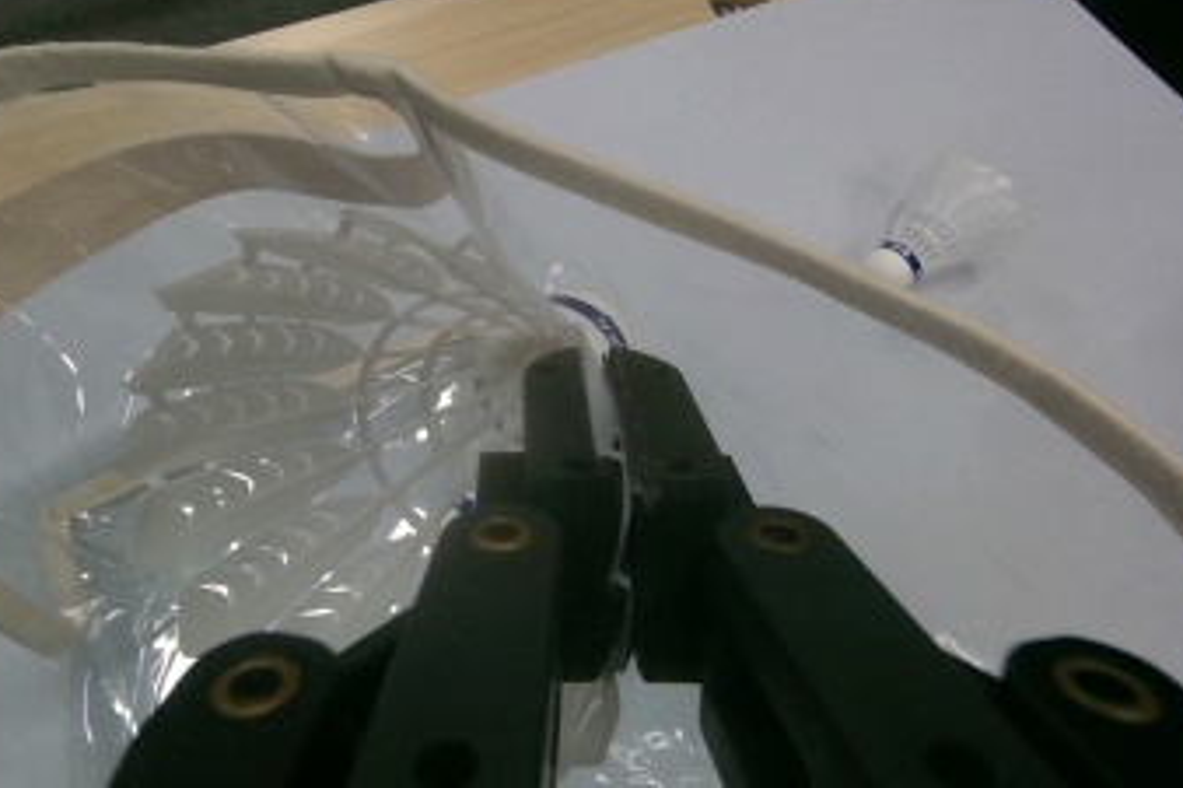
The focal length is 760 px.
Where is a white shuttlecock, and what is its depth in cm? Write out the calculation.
Pixel: (957, 208)
Endpoints: (911, 197), (968, 254)
Size in the image = sqrt((968 - 911)^2 + (254 - 197)^2) = 81 px
Real size: about 4.1 cm
Distance = focal length * real size / size in the image = 760 * 4.1 / 81 = 38.5 cm
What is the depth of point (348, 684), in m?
0.060
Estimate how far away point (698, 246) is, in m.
0.395
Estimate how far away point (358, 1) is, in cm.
130.7
